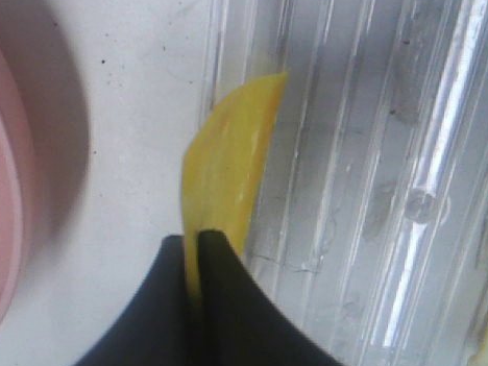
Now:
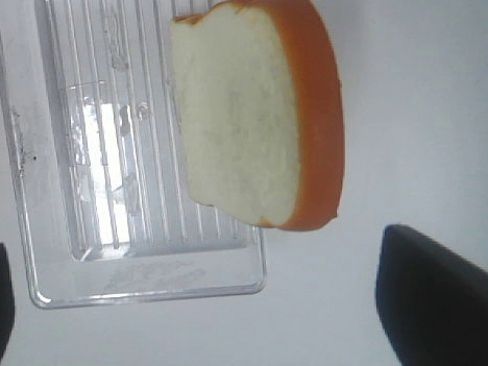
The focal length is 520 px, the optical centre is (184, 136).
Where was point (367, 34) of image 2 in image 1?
out of view
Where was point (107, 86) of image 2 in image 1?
[363, 142]
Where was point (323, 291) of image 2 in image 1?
out of view
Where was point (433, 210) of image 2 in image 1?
out of view
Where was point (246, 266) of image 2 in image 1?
out of view
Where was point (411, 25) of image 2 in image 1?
out of view
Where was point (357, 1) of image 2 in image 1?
out of view
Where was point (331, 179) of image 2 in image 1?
out of view
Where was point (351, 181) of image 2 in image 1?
out of view
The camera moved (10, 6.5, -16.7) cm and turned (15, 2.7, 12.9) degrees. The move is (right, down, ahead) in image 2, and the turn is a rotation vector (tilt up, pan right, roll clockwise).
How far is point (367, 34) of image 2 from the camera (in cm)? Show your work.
Match in image 1: out of view, so can't triangulate
Depth by eye ≈ 31.1 cm
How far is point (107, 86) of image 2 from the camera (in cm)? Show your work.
Match in image 1: (363, 142)
Lens distortion: small
Corrected for the turn = (363, 142) rotated by (-15, -2.7, -12.9) degrees = (353, 241)
Shift in x = 353 - 107 = 246 px
Pixels from centre = 353 - 184 = 169 px
Depth = (focal length · move right - pixels from centre · move ahead) / shift = (520 · 10 - 169 · (-16.7)) / 246 = (5200 - (-2822.3)) / 246 = 8022.3 / 246 = 32.6 cm
